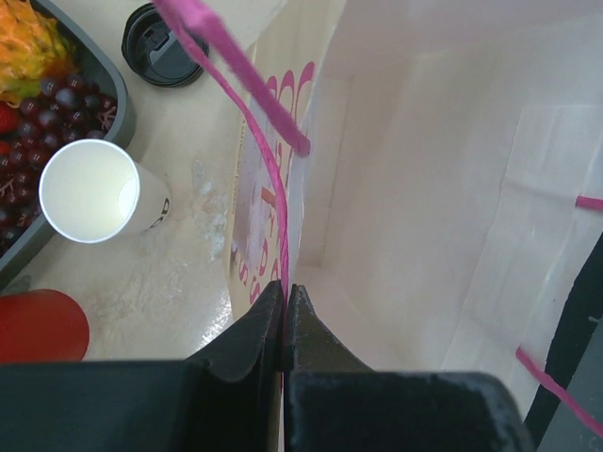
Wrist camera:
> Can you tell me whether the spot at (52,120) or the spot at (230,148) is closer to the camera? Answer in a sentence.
Between the spot at (52,120) and the spot at (230,148), the one closer to the camera is the spot at (52,120).
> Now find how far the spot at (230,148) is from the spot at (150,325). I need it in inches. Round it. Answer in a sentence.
The straight-line distance between the spot at (150,325) and the spot at (230,148) is 9 in.
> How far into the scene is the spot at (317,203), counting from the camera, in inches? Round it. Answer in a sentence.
The z-distance from the camera to the spot at (317,203) is 15 in.
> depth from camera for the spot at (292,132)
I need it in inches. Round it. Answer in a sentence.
The distance between the lens and the spot at (292,132) is 4 in.
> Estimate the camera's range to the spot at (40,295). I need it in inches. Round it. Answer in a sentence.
Along the camera's viewing axis, the spot at (40,295) is 16 in out.
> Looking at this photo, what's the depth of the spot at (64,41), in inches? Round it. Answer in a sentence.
The z-distance from the camera to the spot at (64,41) is 15 in.
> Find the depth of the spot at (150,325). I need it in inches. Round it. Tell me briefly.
The spot at (150,325) is at a depth of 17 in.
